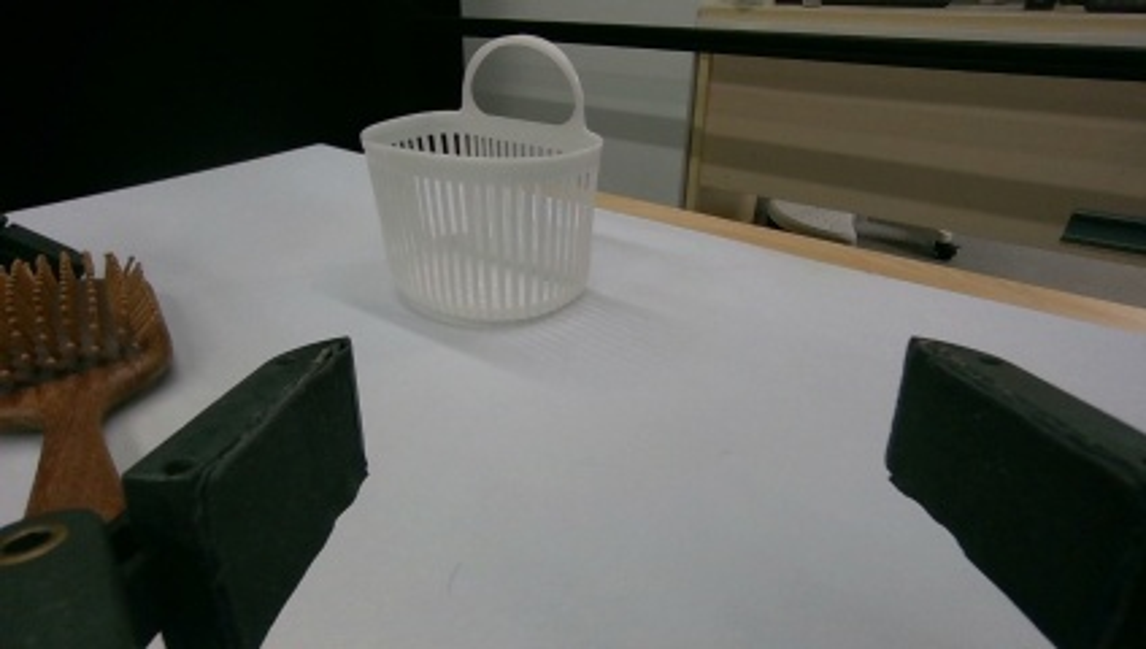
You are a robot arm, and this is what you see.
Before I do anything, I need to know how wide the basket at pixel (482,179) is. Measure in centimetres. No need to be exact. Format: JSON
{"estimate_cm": 13}

